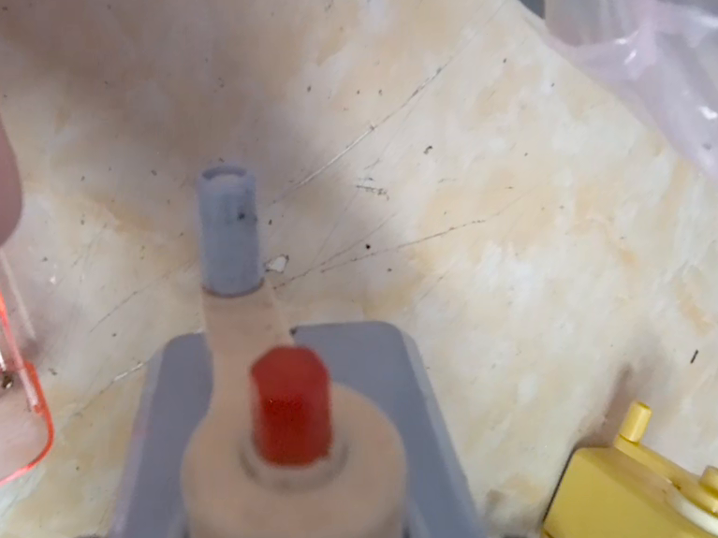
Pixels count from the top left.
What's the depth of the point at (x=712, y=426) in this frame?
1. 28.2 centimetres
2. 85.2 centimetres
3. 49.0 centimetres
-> 3.
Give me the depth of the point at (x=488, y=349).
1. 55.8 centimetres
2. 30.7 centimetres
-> 2.
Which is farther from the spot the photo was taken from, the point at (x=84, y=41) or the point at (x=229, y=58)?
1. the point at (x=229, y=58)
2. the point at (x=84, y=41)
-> 1.
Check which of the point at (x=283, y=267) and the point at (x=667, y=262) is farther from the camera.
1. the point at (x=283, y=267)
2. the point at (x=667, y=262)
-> 2.
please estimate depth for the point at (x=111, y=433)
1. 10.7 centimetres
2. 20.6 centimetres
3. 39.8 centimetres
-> 2.
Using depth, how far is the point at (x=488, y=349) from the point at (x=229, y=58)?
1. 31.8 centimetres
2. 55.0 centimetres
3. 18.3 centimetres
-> 3.
